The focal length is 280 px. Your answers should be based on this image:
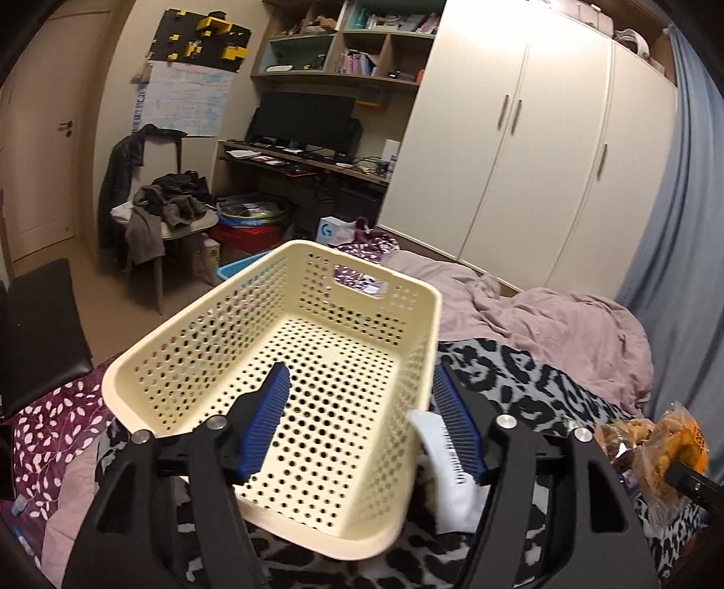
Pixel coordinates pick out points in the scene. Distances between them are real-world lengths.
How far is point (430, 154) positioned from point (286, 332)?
1156 millimetres

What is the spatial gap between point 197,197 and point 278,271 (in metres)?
1.23

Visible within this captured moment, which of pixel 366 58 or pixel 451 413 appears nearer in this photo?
pixel 451 413

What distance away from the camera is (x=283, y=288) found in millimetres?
350

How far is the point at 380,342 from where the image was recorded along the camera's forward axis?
365mm

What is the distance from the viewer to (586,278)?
98.5 centimetres

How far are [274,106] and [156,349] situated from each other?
2.11 m

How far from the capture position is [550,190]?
95.1 centimetres

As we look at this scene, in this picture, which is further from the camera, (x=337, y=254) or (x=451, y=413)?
(x=337, y=254)

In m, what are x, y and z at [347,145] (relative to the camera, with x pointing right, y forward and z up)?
(-0.073, 1.533, 0.928)

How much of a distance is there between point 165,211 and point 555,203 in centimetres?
176.4

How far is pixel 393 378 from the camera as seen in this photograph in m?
0.33

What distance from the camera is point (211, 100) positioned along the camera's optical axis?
1.45 metres

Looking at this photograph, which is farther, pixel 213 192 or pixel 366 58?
pixel 213 192

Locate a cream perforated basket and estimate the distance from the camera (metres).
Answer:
[150,363], 0.156 metres

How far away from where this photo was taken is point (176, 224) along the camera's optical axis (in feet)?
3.36

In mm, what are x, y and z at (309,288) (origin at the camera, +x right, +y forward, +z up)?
(-67, 364, 11)

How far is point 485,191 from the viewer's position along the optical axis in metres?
1.10
